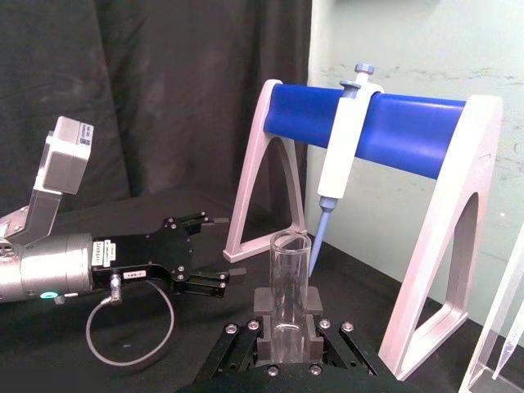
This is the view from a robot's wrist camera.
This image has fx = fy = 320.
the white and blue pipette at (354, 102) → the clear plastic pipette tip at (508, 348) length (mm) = 262
